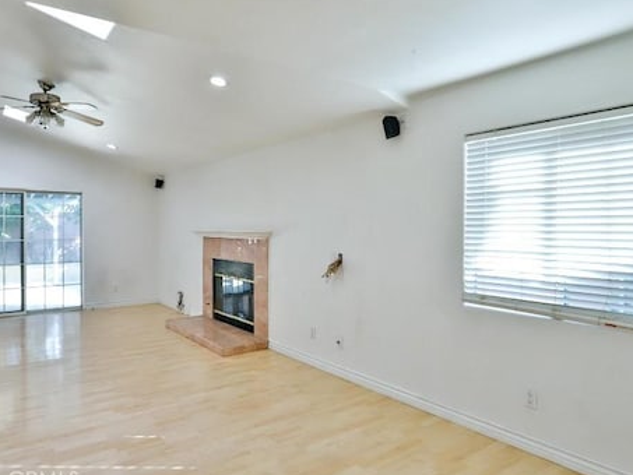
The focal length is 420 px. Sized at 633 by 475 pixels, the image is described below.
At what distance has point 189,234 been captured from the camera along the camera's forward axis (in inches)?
258

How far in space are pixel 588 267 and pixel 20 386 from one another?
4.30 meters

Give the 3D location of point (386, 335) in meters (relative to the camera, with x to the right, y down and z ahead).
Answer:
(0.57, 0.83, 3.59)

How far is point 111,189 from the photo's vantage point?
6.93 m

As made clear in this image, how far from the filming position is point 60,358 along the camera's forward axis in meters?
4.11

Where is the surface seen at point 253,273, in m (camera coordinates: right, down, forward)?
(-0.79, 0.44, 5.09)

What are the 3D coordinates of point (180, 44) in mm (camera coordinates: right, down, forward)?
(-911, -1294, 2701)

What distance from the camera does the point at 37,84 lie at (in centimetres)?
380

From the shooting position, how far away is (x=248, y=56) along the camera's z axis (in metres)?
2.75

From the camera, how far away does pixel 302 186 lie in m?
4.41

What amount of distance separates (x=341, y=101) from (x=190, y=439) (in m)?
2.73

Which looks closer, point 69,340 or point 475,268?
point 475,268

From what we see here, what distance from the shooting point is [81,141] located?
5947 millimetres

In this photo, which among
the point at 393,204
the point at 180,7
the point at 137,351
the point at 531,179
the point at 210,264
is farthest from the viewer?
the point at 210,264

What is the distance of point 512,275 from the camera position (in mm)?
2850

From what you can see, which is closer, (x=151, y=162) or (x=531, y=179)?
(x=531, y=179)

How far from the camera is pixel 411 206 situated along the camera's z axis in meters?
3.39

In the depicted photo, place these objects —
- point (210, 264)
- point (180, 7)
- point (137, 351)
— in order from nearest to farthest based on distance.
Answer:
1. point (180, 7)
2. point (137, 351)
3. point (210, 264)

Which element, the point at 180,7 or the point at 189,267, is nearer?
the point at 180,7

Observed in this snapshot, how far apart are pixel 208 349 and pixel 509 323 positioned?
312 centimetres

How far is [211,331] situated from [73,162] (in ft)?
12.8

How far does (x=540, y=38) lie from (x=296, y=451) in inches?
107

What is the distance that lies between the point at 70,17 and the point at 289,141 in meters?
2.40
